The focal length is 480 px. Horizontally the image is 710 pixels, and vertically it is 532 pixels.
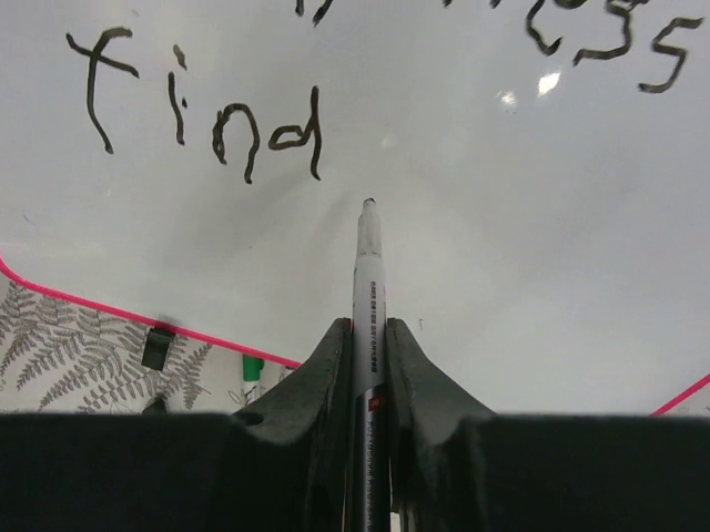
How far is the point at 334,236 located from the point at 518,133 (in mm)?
98

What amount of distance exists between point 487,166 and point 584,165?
42mm

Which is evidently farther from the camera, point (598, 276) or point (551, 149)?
point (598, 276)

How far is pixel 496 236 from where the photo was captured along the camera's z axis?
0.234m

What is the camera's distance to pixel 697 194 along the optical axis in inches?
8.29

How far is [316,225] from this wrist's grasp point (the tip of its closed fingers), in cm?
10.0

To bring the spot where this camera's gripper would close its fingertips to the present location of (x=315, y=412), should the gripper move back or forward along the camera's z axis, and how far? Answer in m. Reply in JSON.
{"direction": "back", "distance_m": 0.071}

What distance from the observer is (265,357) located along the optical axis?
0.308m

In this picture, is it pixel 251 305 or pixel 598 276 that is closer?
pixel 598 276

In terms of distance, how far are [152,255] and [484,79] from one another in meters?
0.186

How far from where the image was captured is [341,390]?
0.309ft

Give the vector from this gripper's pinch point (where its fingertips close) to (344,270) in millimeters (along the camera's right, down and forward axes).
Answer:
(-10, -17, 107)

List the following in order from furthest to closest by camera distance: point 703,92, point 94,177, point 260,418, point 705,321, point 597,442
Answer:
point 705,321
point 94,177
point 703,92
point 260,418
point 597,442

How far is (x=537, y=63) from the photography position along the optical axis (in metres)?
0.180

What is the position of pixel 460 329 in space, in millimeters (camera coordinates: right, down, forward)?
(62, 38, 280)

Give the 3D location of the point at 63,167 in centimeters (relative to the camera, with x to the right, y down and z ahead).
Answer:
(-13.4, -4.5, 22.5)

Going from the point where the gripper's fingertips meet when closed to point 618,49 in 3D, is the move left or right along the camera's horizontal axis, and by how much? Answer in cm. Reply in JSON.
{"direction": "right", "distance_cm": 9.3}

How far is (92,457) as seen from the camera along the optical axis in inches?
1.27

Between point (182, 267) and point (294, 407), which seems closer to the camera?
point (294, 407)

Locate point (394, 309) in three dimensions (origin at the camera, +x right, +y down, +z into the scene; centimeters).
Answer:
(2.3, 2.5, 27.3)

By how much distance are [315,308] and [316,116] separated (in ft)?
0.380

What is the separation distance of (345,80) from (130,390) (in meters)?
0.235

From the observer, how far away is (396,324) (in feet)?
0.450

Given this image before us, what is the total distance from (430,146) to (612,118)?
0.244 feet

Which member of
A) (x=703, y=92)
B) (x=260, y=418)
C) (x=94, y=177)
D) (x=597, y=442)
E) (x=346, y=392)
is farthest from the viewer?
(x=94, y=177)

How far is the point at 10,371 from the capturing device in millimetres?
291

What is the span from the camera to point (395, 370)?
0.102 m
